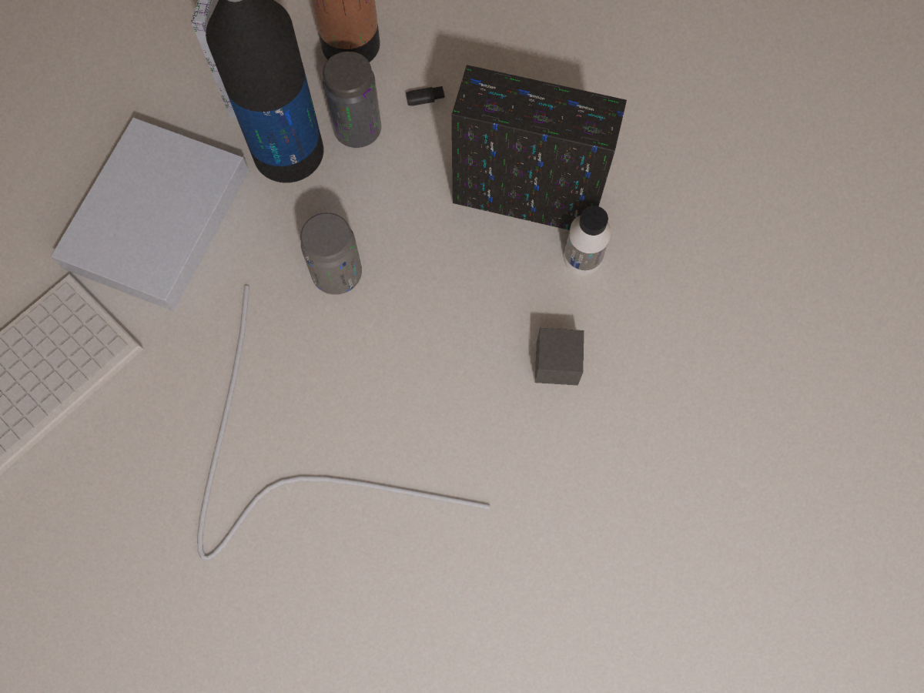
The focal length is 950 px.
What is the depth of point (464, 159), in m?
1.055
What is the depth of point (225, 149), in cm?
118.3
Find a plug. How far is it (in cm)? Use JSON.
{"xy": [424, 95], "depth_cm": 119.3}
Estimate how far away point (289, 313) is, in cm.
111.2
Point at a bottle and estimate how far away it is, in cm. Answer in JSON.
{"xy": [587, 241], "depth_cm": 105.3}
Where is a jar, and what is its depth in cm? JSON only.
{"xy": [352, 98], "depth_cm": 108.6}
